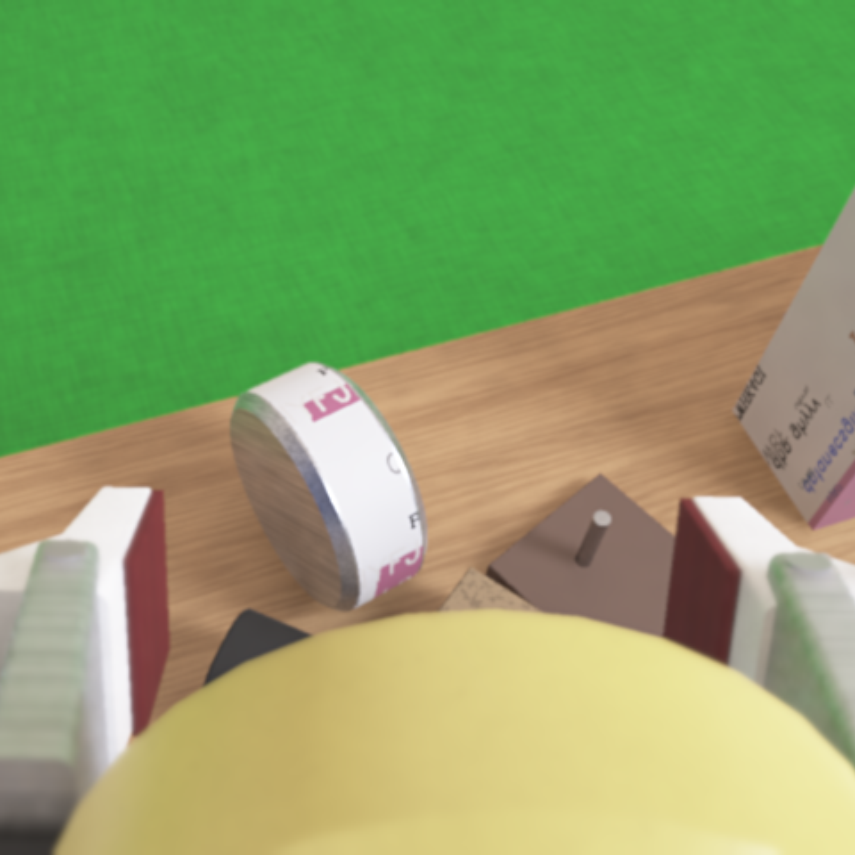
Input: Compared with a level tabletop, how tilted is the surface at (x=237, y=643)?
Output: 1°
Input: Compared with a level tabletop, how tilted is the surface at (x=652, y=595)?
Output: 0°
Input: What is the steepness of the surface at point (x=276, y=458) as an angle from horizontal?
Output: 90°
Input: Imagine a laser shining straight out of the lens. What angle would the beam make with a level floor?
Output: 54°
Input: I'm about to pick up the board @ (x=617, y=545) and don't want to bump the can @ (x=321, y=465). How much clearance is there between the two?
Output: 3.4 cm
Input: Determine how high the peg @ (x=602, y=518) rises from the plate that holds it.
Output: 3.1 cm
